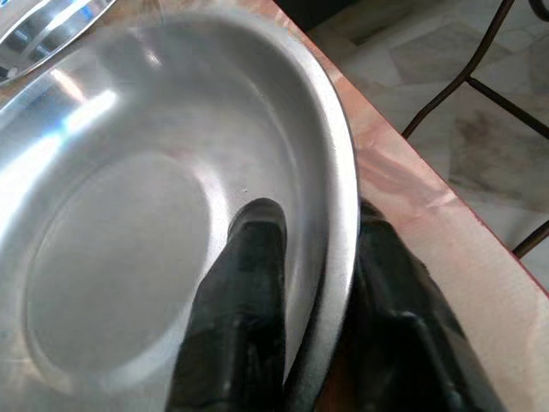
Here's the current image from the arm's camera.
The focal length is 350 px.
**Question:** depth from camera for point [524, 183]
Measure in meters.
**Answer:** 0.802 m

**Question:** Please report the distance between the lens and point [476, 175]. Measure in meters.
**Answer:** 0.835 m

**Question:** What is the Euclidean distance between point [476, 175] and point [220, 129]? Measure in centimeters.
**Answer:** 86.3 cm

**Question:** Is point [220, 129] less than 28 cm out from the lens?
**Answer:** yes

